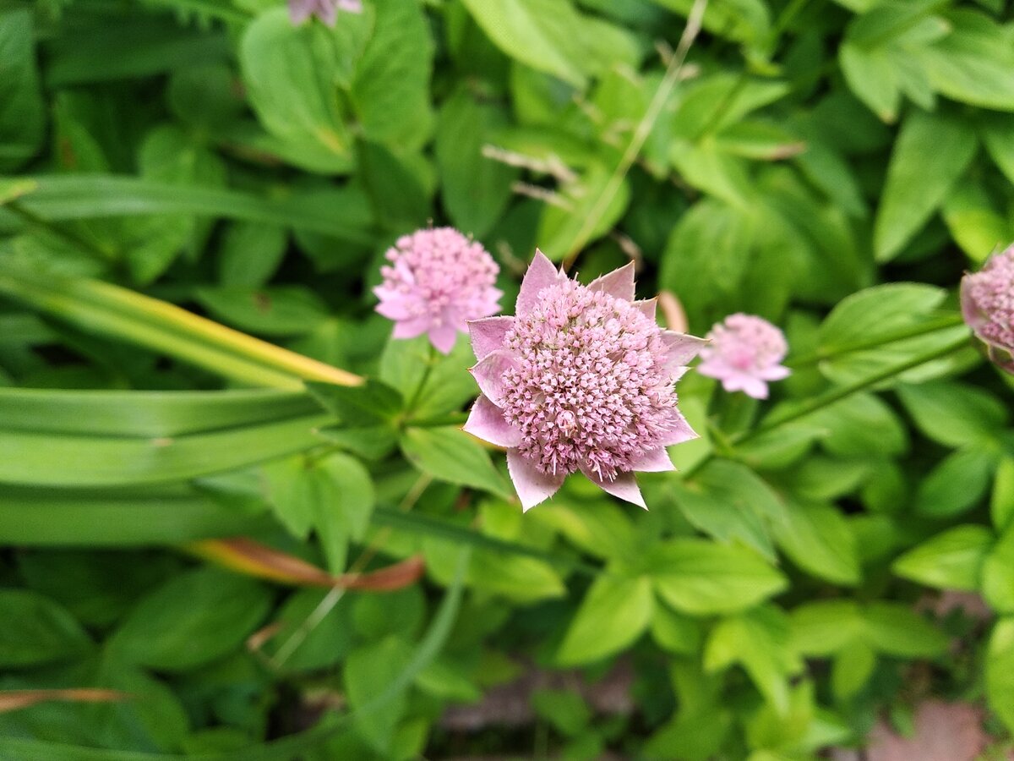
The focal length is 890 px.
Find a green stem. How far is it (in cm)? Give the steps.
Position in the image: (850, 390)
Endpoints: (732, 440), (967, 339)
Size in pixels = sqrt((967 - 732)^2 + (440 - 339)^2) = 256 px
Physical size ≈ 4.5 cm
Distance = focal length * physical size / size in pixels = 890 * 4.5 / 256 = 15.6 cm
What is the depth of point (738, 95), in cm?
20.9
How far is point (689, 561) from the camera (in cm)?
20.6
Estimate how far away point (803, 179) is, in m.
0.223
